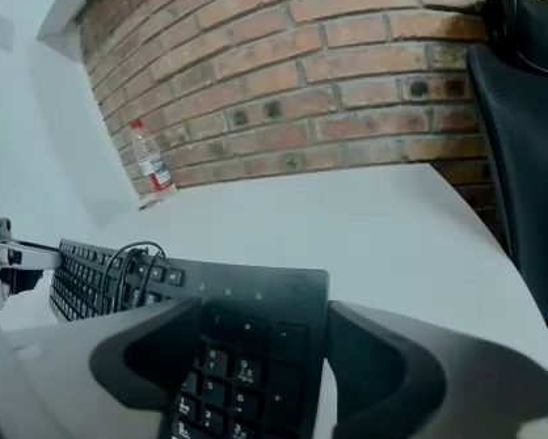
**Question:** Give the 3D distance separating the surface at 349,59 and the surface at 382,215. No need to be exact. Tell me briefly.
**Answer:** About 11 inches.

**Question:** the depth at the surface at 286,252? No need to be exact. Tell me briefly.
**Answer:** 9 inches, roughly.

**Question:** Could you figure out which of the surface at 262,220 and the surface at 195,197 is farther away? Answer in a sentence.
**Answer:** That's the surface at 195,197.

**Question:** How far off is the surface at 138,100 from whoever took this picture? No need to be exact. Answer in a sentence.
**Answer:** The camera is 17 inches from the surface at 138,100.

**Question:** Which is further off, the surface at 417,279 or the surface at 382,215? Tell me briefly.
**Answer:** Looks like the surface at 382,215.

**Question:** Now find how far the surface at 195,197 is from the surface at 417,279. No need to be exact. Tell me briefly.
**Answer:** 18 inches

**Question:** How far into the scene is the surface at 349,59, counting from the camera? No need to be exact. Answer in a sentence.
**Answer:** The depth is 11 inches.

